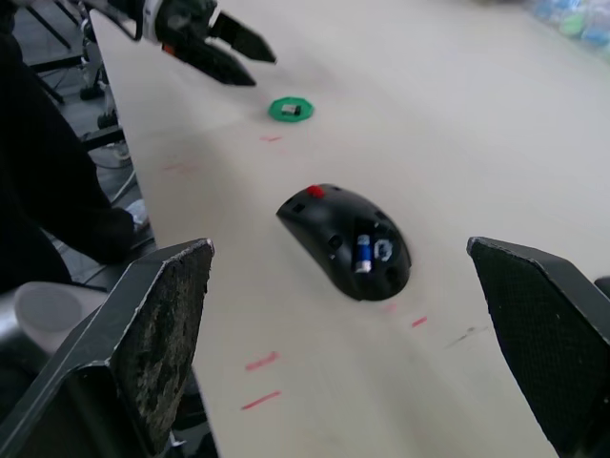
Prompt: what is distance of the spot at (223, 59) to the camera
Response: approx. 35.0 cm

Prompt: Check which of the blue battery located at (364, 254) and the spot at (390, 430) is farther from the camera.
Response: the blue battery located at (364, 254)

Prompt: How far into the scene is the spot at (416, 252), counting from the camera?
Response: approx. 27.5 cm

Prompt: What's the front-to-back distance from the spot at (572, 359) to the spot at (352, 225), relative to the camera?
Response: approx. 17.6 cm

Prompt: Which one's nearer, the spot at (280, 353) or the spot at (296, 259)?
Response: the spot at (280, 353)

